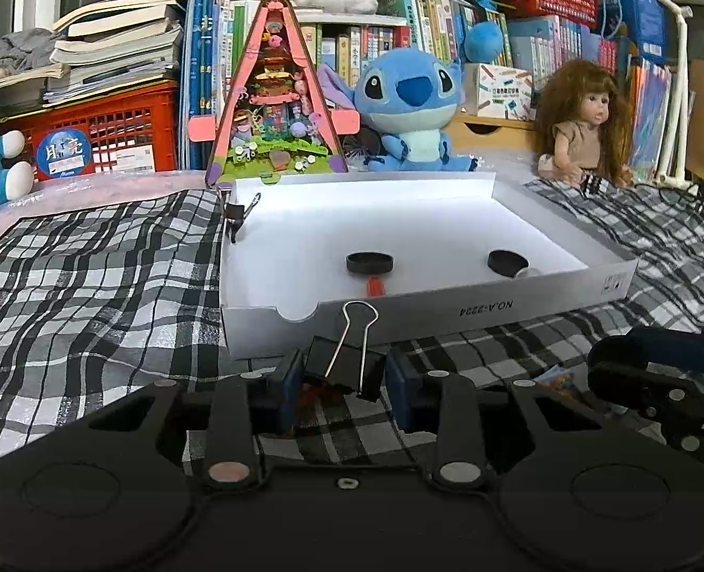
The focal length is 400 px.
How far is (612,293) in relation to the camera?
25.4cm

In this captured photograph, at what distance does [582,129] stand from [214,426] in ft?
2.286

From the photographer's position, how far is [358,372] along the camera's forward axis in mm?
150

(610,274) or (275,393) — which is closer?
(275,393)

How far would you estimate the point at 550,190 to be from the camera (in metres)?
0.458

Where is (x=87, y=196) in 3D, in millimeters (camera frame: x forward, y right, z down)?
(411, -337, -109)

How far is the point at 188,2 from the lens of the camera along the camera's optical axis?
0.418m

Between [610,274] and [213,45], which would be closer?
[610,274]

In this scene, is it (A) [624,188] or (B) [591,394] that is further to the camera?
(A) [624,188]

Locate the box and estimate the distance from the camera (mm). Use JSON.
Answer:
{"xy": [455, 310], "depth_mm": 215}

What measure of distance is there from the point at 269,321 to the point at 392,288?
10.3 centimetres

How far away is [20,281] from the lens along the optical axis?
24.0 cm

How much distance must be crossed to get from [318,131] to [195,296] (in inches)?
12.17

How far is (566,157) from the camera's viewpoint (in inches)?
21.74

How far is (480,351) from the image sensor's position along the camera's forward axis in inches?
8.36

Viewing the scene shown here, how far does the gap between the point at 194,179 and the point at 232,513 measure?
0.500m

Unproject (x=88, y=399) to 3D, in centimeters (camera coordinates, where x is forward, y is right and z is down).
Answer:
(15.5, -12.7, 5.7)

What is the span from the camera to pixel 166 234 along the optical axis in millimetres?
305
